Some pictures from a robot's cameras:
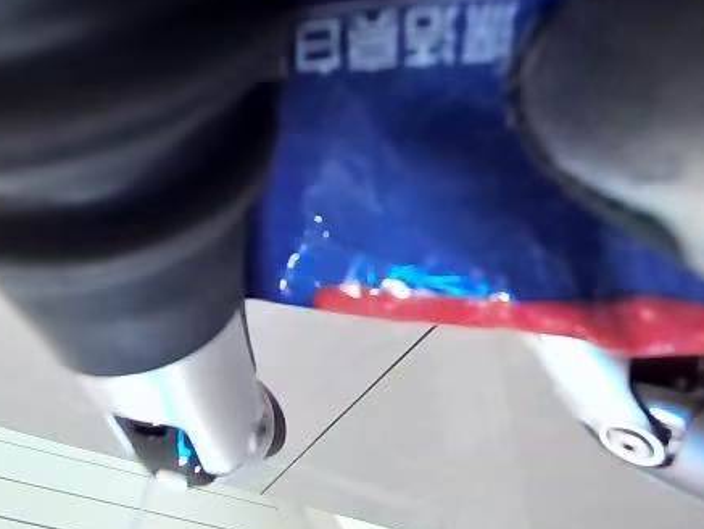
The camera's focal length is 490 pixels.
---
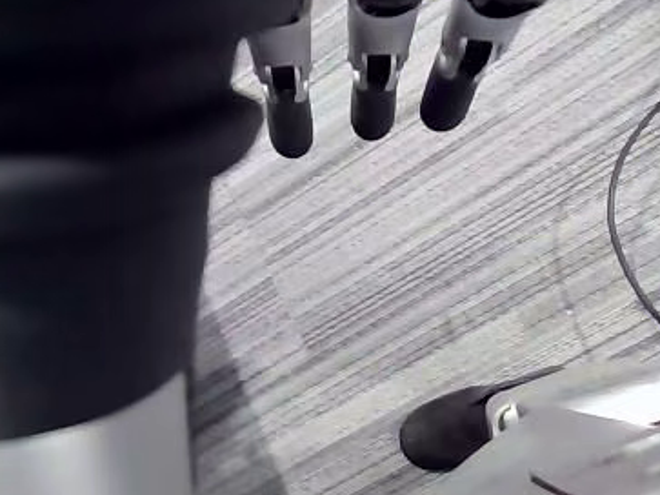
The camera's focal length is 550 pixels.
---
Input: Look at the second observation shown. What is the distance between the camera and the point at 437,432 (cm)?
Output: 57.8 cm
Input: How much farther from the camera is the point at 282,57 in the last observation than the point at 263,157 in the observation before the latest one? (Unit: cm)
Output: 6.3 cm
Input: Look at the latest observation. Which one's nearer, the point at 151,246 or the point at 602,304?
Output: the point at 151,246
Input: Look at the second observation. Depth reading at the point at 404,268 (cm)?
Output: 65.5 cm
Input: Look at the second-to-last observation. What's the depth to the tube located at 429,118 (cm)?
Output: 9.3 cm
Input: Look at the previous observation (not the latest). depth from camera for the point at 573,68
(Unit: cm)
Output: 5.9 cm
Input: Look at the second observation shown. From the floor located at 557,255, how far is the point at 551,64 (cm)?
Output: 22.6 cm
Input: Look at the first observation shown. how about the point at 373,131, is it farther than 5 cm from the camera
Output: yep
